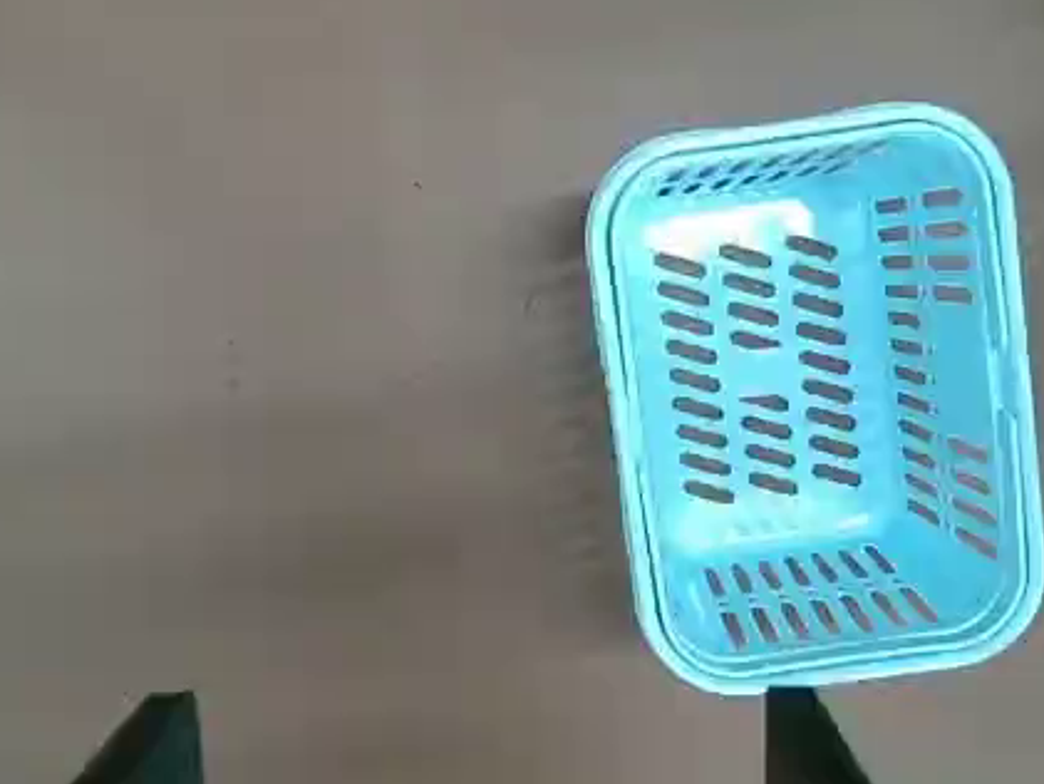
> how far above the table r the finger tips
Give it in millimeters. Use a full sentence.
To bring its tips level with the table, the hand must descend 448 millimetres.
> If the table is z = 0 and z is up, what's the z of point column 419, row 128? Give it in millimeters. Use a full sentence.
Relative to the table, the height of point column 419, row 128 is 0 millimetres.
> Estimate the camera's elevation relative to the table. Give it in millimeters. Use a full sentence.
The camera is 598 millimetres above the table.
